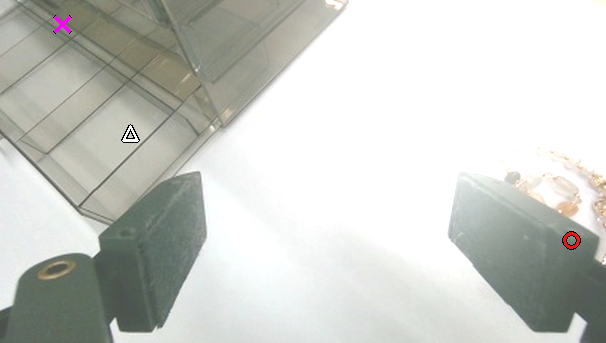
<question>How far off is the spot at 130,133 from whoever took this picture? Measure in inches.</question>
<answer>7.4 in</answer>
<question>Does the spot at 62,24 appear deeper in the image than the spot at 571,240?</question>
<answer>yep</answer>
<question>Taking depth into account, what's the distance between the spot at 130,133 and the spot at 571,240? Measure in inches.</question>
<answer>8.1 in</answer>
